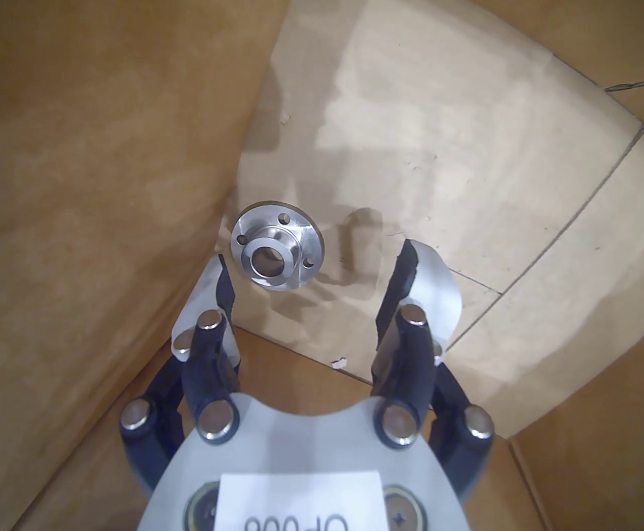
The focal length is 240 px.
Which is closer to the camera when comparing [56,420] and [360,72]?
[56,420]

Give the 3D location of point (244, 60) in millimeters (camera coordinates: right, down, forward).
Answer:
(-31, -81, 88)

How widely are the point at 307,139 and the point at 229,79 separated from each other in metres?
0.046

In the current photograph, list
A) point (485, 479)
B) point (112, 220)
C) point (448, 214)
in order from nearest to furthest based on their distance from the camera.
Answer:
point (112, 220), point (448, 214), point (485, 479)

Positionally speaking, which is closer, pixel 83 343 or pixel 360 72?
pixel 83 343

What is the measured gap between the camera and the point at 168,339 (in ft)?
0.484

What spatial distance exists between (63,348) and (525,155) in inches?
7.90

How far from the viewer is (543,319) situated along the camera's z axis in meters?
0.155

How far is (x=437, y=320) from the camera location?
8.5 centimetres

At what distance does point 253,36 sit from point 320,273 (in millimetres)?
122

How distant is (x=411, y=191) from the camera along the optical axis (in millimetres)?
129

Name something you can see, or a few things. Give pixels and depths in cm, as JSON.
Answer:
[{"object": "round metal flange", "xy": [276, 246], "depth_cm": 13.3}]

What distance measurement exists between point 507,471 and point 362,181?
0.247m

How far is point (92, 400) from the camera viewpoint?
9.0 cm

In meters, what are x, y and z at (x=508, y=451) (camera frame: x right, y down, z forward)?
(0.158, 0.158, 0.198)

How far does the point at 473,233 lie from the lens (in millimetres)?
136

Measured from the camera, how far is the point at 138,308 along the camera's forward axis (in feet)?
0.319

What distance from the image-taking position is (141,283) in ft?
0.302
